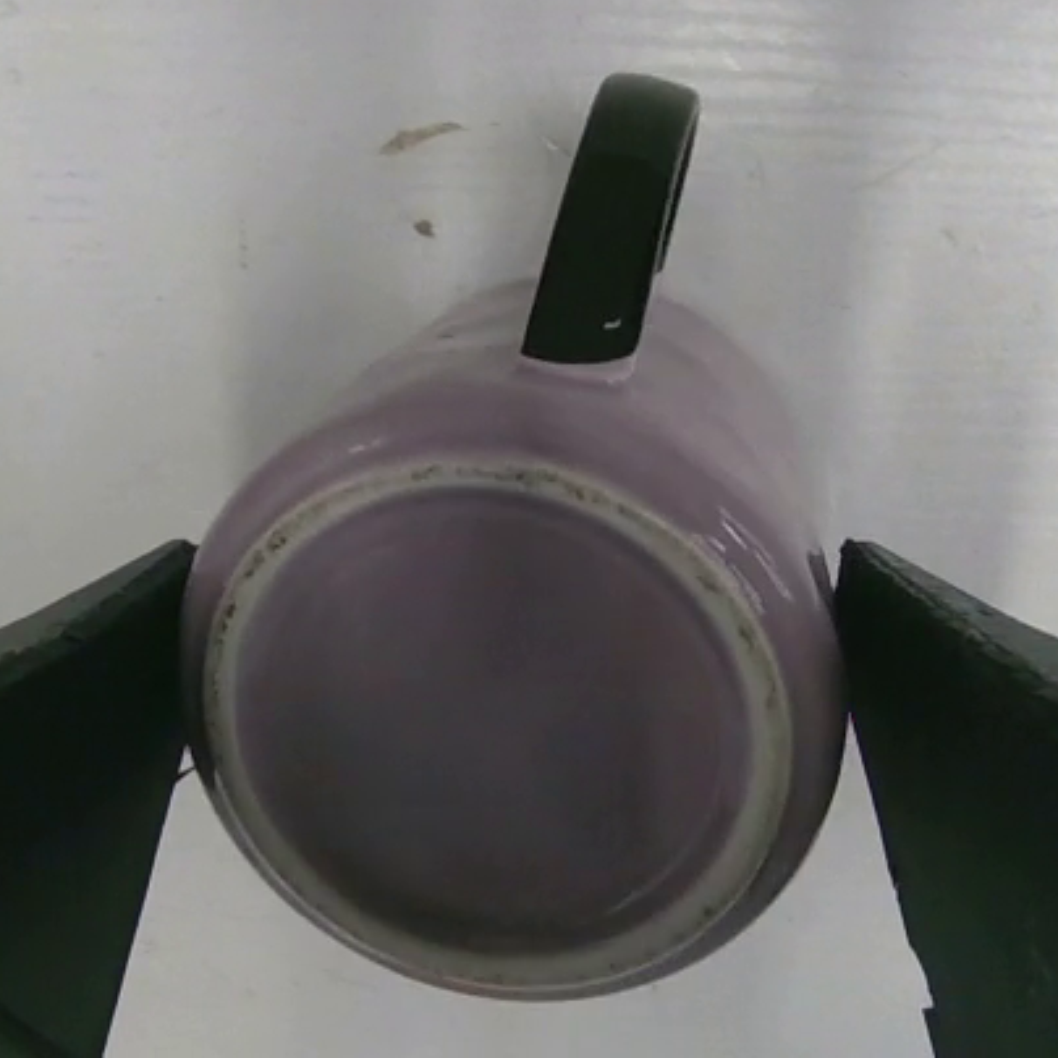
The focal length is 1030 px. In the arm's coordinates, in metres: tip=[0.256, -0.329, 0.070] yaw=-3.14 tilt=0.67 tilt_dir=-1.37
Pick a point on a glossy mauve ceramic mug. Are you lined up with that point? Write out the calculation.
Glossy mauve ceramic mug: at (501, 745)
Going straight down, the gripper lands at: (528, 564)
Gap right in the image: about 0.004 m
Gap up in the image: about -0.007 m
Image right, in the arm's axes = (cos(yaw), sin(yaw)) = (cos(-3.14), sin(-3.14)) = (-1.000, -0.002)
Image up, in the arm's axes = (-sin(yaw), cos(yaw)) = (0.002, -1.000)
Move = gap right * image right + gap up * image up = 0.004 * (-1.000, -0.002) + (-0.007) * (0.002, -1.000) = (-0.004, 0.007) m
Goal = tip + move = (0.256, -0.329) + (-0.004, 0.007) = (0.252, -0.322) m
Length of the move = sqrt((-0.004)^2 + 0.007^2) = 0.008 m
Lined up (within 0.02 m)? 0.008 < 0.02, so yes
